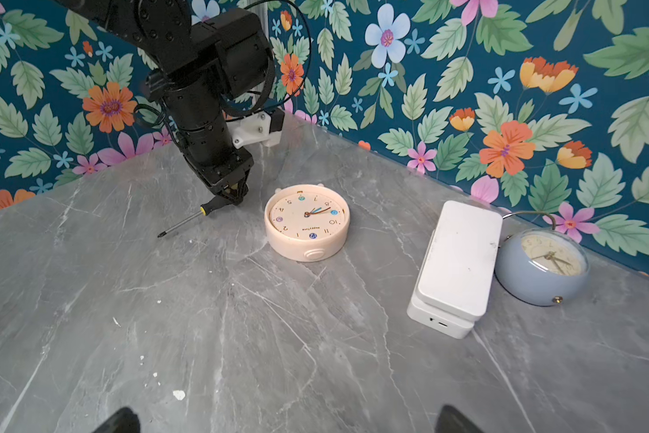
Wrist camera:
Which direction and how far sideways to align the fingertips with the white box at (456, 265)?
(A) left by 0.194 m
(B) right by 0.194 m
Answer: (B)
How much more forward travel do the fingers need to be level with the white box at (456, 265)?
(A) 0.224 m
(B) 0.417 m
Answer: (A)
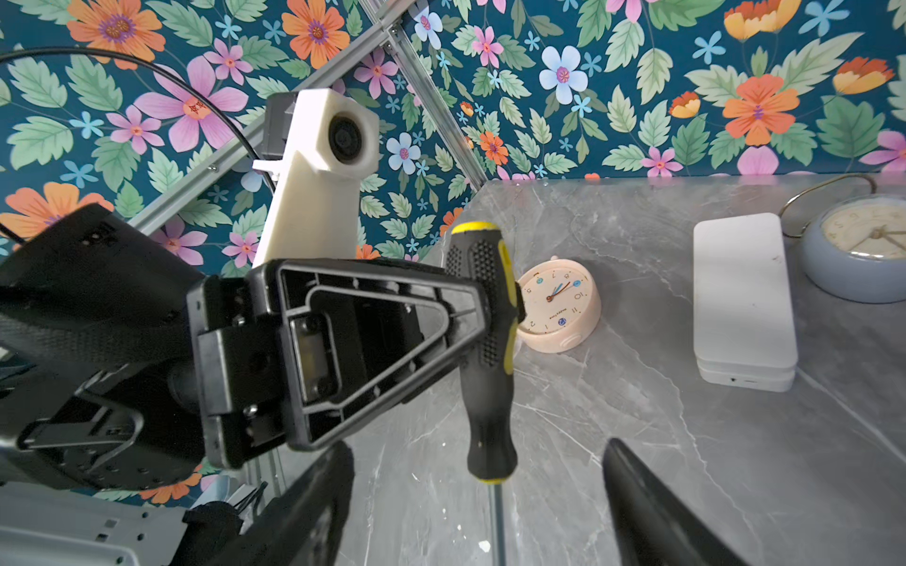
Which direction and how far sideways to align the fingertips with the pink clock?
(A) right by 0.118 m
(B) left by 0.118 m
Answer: (A)
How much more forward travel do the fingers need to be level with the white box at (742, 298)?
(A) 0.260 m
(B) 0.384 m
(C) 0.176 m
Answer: (C)
